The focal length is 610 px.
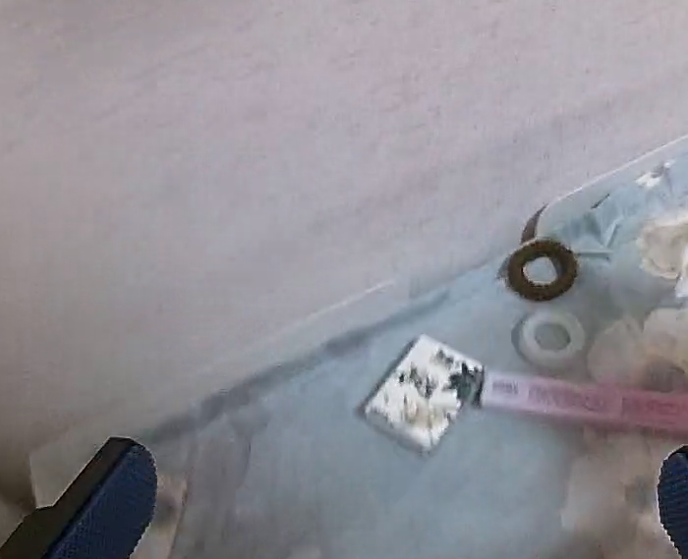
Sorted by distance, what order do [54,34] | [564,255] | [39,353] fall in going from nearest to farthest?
[54,34], [39,353], [564,255]

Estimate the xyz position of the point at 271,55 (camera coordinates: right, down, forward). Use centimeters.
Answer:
(-3.3, -9.8, 25.3)

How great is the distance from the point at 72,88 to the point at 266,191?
0.113 meters

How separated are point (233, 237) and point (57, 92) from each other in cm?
12.2

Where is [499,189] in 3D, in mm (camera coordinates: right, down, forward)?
(99, -59, 379)

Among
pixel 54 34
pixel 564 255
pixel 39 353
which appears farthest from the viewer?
pixel 564 255

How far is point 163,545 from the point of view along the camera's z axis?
0.328 metres

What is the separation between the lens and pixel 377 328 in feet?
1.286

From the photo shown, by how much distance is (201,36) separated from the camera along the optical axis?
0.232 metres

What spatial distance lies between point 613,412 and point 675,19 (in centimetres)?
26.4

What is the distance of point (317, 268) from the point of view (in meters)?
0.352

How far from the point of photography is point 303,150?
0.296m

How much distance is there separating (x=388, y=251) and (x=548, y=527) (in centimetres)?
18.8

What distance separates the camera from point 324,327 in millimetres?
383

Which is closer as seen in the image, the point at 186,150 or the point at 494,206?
the point at 186,150

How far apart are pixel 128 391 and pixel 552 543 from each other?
0.842 feet

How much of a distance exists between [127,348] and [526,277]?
0.259 m

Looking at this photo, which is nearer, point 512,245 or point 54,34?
point 54,34

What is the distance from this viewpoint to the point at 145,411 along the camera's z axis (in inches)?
14.05

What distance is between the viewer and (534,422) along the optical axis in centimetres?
34.0

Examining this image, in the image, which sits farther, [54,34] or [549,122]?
[549,122]

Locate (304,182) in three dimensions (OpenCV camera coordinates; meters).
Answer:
(-0.021, -0.050, 0.309)

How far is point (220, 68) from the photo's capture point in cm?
24.6
